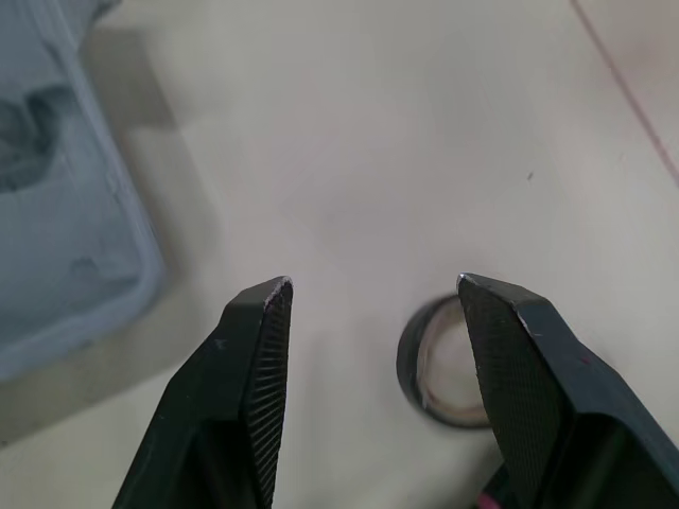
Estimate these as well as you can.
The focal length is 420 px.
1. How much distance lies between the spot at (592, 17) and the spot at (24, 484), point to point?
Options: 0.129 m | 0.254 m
0.254 m
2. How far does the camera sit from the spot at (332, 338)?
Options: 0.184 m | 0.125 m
0.125 m
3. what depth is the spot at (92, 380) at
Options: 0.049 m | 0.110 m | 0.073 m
0.110 m
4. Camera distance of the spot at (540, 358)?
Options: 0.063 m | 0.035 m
0.063 m
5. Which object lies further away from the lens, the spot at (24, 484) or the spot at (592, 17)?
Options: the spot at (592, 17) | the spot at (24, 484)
the spot at (592, 17)
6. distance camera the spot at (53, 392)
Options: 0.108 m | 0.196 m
0.108 m
